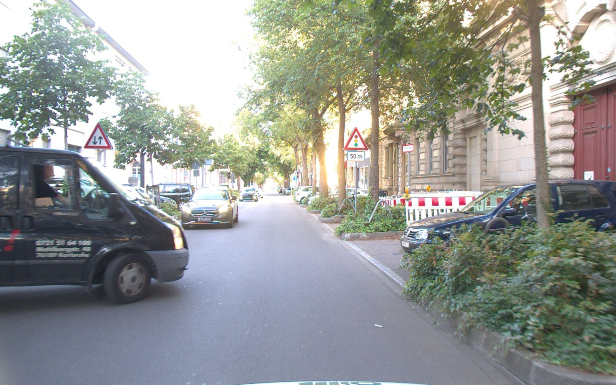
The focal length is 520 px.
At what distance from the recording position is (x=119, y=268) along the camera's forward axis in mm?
6720

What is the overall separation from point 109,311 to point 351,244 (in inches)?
328

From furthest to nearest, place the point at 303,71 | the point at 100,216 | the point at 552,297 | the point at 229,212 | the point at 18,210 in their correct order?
the point at 229,212 → the point at 303,71 → the point at 100,216 → the point at 18,210 → the point at 552,297

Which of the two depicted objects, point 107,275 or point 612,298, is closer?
point 612,298

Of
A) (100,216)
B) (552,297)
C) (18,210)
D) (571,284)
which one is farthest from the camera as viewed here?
(100,216)

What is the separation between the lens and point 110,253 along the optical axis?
6705mm

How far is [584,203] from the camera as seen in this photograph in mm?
9114

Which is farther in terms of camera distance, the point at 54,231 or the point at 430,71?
the point at 430,71

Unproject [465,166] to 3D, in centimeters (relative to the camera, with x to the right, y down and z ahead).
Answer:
(701, -102, 2381)

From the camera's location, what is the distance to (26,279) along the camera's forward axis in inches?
251

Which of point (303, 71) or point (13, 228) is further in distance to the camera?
point (303, 71)

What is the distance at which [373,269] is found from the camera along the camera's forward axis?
9.86 meters

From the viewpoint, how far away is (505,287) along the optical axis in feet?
16.7

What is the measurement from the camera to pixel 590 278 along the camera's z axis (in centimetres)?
466

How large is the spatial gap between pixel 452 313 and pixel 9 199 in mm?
5426

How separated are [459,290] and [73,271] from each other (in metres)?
4.80

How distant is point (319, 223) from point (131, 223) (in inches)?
602

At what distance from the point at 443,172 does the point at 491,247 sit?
2089 cm

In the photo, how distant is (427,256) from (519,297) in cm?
225

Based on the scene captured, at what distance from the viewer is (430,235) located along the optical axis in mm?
8309

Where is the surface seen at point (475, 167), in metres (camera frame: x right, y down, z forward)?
(7.23, -0.93, 23.00)

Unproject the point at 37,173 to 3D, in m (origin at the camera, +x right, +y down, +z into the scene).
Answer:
(-3.99, -0.22, 7.51)

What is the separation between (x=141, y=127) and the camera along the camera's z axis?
25.7 meters
